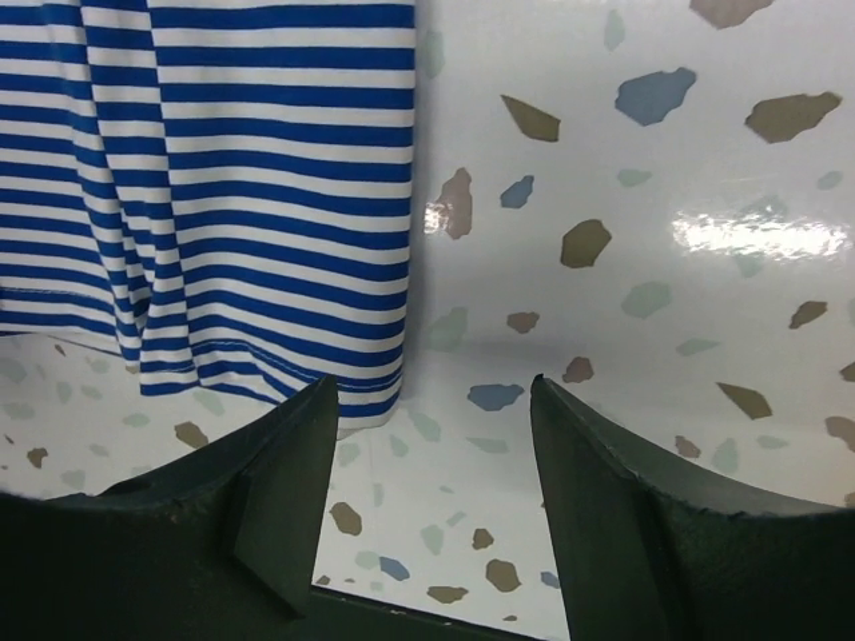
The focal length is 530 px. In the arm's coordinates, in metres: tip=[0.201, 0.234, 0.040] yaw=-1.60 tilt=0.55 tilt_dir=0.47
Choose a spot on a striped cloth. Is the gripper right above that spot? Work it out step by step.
Striped cloth: at (206, 154)
Going straight down, the gripper lands at: (461, 346)
Offset right in the image ≈ -0.076 m
Offset up in the image ≈ 0.063 m
Image right, in the arm's axes = (cos(yaw), sin(yaw)) = (cos(-1.60), sin(-1.60)) = (-0.029, -1.000)
Image up, in the arm's axes = (-sin(yaw), cos(yaw)) = (1.000, -0.029)
Move = offset right × image right + offset up × image up = -0.076 × (-0.029, -1.000) + 0.063 × (1.000, -0.029) = (0.065, 0.074) m
Target = tip + move = (0.201, 0.234) + (0.065, 0.074) = (0.266, 0.308) m
Distance to move = √(0.065² + 0.074²) = 0.098 m
Lined up (within 0.02 m)? 0.098 ≥ 0.02, so no
